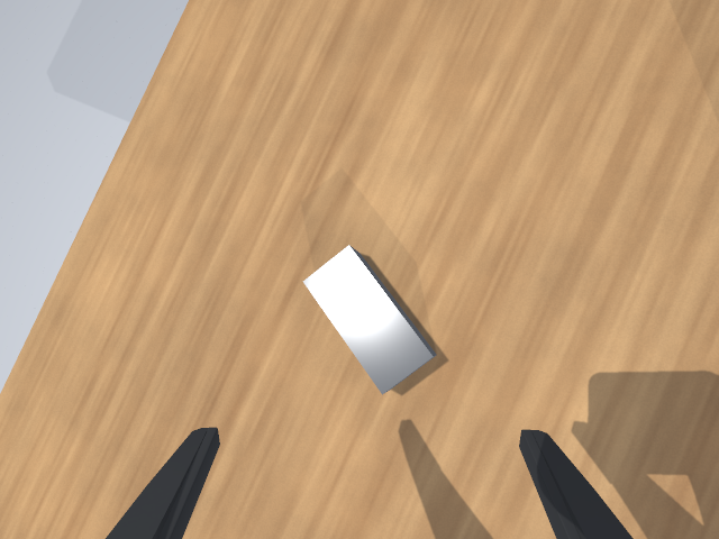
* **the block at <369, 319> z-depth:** 206 millimeters
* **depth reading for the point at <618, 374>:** 200 millimeters
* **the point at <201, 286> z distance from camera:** 251 millimeters
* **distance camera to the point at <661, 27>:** 216 millimeters
